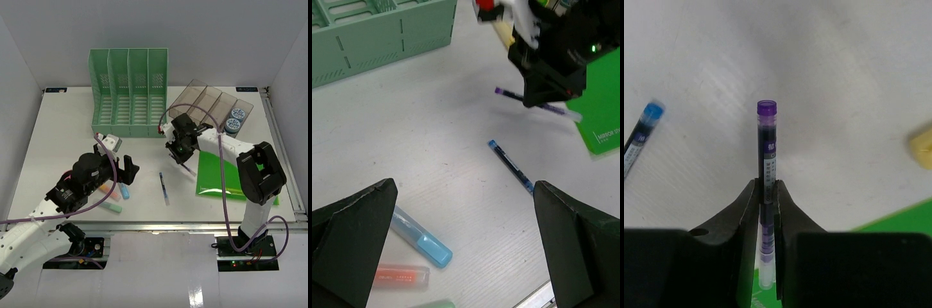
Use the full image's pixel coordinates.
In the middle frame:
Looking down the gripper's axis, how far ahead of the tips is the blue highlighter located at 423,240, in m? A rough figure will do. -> 0.03
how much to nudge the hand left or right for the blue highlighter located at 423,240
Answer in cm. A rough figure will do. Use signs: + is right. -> -5
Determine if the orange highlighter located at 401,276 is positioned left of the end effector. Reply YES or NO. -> YES
